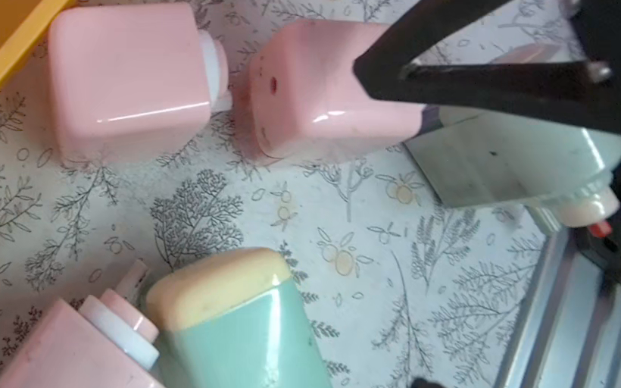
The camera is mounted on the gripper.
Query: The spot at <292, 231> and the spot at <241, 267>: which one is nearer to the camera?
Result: the spot at <241, 267>
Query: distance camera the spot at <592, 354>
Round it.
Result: 37 centimetres
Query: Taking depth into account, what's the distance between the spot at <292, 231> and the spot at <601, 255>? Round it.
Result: 20 centimetres
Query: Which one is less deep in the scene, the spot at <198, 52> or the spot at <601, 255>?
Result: the spot at <198, 52>
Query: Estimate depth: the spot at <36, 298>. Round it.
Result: 23 centimetres
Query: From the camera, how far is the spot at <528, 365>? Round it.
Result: 35 centimetres
